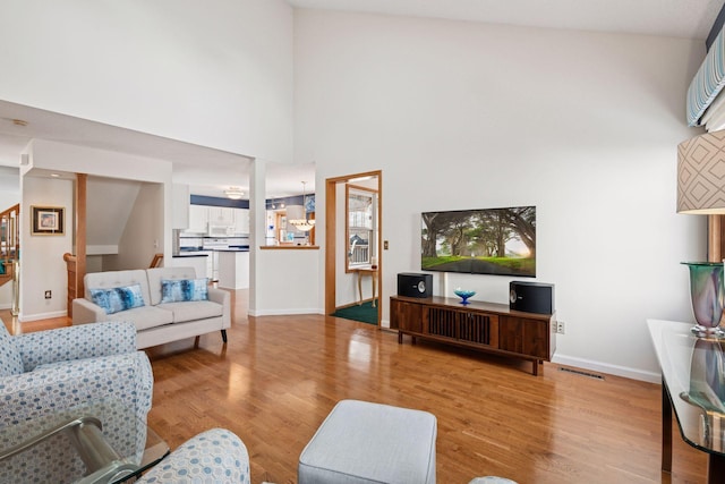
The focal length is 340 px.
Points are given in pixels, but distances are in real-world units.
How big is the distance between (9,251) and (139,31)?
4703mm

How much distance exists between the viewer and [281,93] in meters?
5.24

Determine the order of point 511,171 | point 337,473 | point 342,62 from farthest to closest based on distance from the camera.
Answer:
point 342,62, point 511,171, point 337,473

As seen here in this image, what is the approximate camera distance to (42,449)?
116cm

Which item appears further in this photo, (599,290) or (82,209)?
(82,209)

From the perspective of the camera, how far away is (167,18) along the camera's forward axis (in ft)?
12.6

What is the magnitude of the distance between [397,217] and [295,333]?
1920mm

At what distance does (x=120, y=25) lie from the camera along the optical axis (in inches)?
137

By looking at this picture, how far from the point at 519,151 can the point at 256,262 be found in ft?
12.4

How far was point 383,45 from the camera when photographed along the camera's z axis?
4359 mm

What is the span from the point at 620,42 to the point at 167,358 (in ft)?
16.4

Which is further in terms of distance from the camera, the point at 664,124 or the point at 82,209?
the point at 82,209

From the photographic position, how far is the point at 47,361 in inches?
77.7

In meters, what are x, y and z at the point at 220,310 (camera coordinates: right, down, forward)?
(-1.54, 0.74, 3.63)

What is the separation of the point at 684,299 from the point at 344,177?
3.80 meters

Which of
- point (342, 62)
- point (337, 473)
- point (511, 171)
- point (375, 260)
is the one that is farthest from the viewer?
point (375, 260)

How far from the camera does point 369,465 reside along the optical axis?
1161 mm

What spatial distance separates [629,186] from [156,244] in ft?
20.6

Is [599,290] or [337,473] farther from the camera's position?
[599,290]

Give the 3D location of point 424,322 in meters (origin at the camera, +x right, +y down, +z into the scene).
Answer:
(0.65, 0.85, 3.55)

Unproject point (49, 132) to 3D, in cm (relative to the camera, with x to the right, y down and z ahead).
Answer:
(-355, -125, 380)

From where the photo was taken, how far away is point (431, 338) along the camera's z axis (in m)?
3.48

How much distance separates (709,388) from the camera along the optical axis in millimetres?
1148
